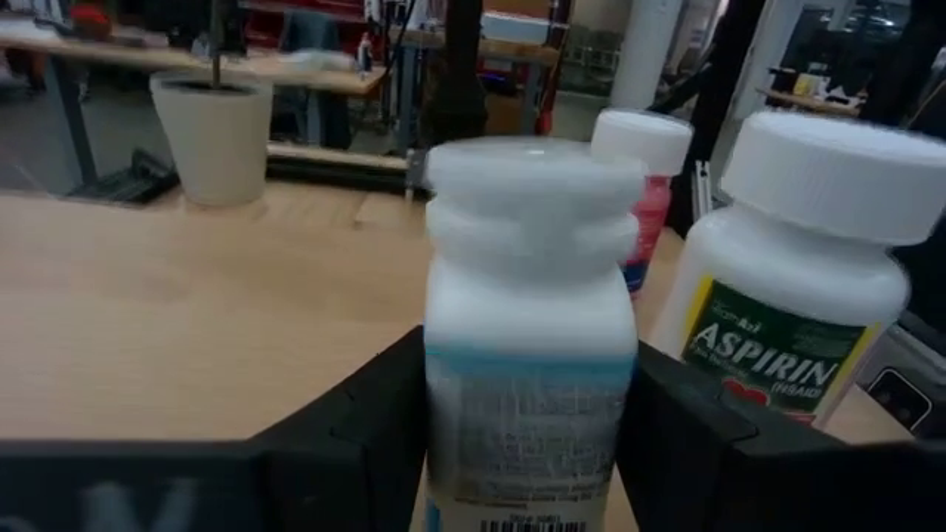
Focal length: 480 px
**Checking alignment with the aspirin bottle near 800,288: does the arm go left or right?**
right

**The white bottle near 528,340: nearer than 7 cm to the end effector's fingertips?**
yes

